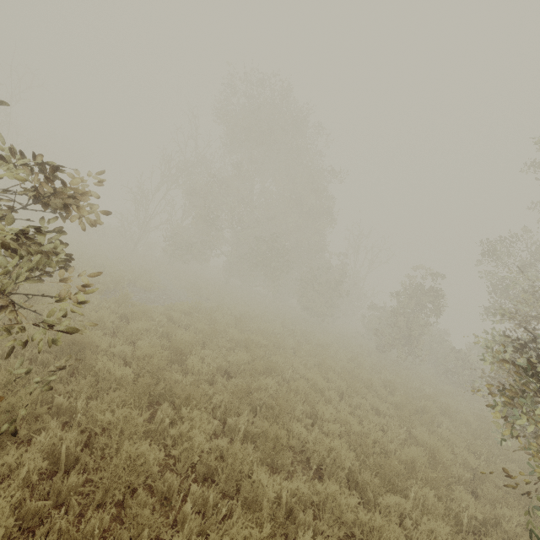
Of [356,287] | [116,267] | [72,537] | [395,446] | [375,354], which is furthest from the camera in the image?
[356,287]

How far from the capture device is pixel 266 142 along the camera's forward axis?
21.0m

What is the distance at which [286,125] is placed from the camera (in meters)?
23.0

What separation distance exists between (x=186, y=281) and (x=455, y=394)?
58.7 ft

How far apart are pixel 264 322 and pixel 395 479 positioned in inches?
390

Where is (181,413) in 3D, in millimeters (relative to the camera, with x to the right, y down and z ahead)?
(-1420, 2303, 4348)

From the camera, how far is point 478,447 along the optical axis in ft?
24.8

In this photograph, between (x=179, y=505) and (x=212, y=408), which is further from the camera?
(x=212, y=408)

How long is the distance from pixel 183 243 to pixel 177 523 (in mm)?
20777

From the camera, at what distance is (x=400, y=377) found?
12.3 meters

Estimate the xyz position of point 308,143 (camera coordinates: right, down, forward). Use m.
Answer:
(3.15, -10.35, 22.16)

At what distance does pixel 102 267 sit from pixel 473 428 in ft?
59.7

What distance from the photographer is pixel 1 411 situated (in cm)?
311

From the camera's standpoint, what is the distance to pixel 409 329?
627 inches

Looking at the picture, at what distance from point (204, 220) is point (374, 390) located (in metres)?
15.5

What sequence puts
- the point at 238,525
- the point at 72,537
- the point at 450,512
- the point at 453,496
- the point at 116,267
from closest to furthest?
1. the point at 72,537
2. the point at 238,525
3. the point at 450,512
4. the point at 453,496
5. the point at 116,267

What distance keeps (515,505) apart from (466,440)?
2.71m

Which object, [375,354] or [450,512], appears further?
[375,354]

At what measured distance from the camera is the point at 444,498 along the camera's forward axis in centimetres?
488

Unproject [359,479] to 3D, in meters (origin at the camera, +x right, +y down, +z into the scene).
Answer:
(1.52, 3.56, 4.58)

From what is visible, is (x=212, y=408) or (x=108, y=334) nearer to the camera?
(x=212, y=408)

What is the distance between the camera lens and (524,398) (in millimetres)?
4312
